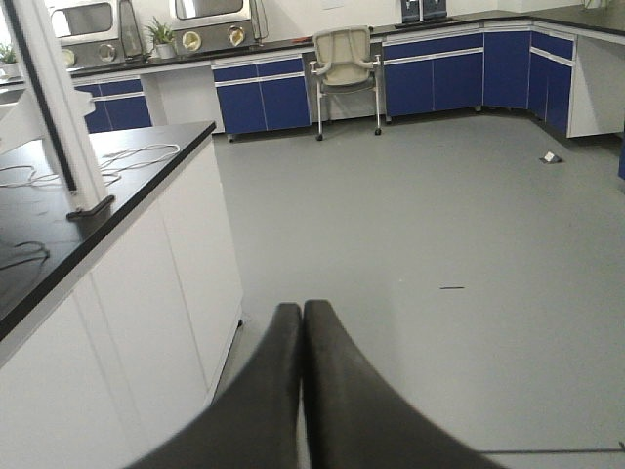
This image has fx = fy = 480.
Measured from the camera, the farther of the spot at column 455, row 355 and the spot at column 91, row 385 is the spot at column 455, row 355.
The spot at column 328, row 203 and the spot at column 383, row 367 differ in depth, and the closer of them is the spot at column 383, row 367.
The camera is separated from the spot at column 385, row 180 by 2.97 metres.
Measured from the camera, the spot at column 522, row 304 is 1.69 metres away.
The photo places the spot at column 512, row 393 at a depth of 1.35 metres.
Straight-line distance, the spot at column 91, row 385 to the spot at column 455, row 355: 1.09 metres.
